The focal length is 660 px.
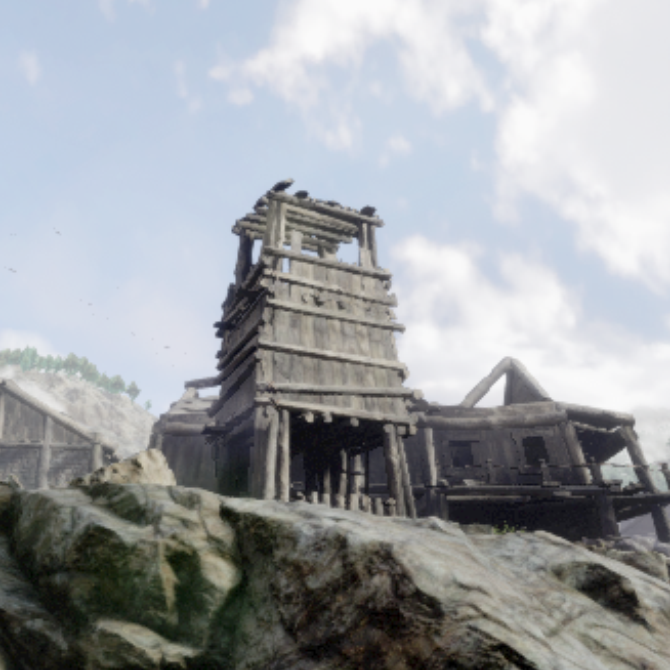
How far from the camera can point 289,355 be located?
47.8ft

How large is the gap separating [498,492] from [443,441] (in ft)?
11.4

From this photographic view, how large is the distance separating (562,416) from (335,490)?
978 centimetres

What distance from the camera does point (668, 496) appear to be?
68.5ft

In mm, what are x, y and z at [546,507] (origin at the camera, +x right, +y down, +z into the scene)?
(6204, 5245, 20875)

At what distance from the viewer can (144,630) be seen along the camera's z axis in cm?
461

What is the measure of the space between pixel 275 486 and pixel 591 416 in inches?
555

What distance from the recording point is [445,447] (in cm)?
2323

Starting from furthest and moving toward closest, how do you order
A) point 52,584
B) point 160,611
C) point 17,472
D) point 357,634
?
point 17,472 → point 52,584 → point 160,611 → point 357,634

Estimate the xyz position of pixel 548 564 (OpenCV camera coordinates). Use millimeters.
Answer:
(2033, 2266, 6801)

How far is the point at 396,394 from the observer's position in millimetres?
15195

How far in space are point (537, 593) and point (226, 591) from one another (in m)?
2.98

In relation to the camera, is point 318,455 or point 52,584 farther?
point 318,455

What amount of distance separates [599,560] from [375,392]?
8.23 m

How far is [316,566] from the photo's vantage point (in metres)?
4.71

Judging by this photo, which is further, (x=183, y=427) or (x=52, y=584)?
(x=183, y=427)

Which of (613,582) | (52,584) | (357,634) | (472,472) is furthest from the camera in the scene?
(472,472)

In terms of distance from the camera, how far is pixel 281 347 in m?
14.3

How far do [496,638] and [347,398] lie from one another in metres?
10.8

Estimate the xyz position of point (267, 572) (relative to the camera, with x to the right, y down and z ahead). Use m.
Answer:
(-0.53, 1.79, 4.93)

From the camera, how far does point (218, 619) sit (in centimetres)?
471

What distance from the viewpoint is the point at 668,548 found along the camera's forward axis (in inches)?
504

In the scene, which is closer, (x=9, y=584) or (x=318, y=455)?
(x=9, y=584)
